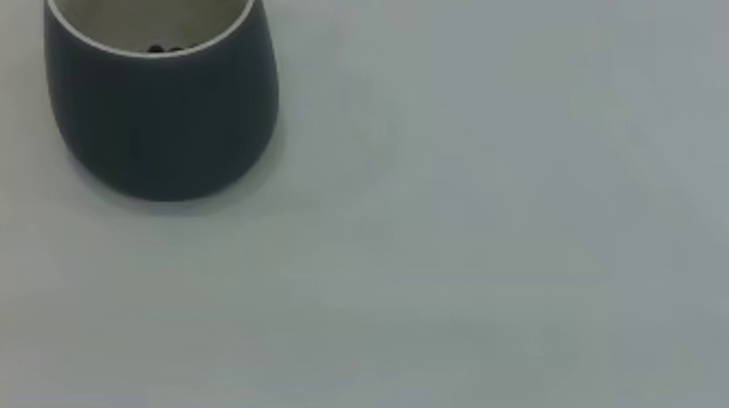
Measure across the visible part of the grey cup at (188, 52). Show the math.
Real span ≈ 8.8 cm
Edges: (49, 80), (268, 36)
Apparent span = sqrt((268 - 49)^2 + (80 - 36)^2) = 223 px
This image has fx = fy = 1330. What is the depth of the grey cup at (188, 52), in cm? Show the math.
Distance = focal length * real span / apparent span = 1330 * 8.8 / 223 = 52.5 cm
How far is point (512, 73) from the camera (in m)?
0.598
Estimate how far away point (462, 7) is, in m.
0.616
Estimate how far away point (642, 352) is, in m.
0.529
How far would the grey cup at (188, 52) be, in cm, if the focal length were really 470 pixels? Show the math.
Distance = focal length * real span / apparent span = 470 * 8.8 / 223 = 18.5 cm
